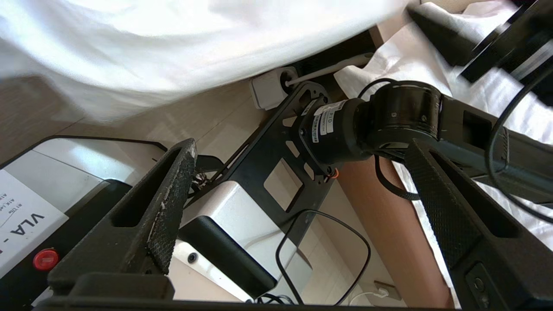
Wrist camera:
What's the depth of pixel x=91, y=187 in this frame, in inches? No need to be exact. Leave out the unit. 16
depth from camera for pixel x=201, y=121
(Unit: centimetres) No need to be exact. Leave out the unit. 84
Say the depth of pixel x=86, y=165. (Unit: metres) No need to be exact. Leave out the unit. 0.41
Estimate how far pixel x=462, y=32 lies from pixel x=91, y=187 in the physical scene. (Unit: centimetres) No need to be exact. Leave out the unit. 64
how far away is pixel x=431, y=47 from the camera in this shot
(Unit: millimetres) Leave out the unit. 506
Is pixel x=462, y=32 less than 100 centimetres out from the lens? Yes.
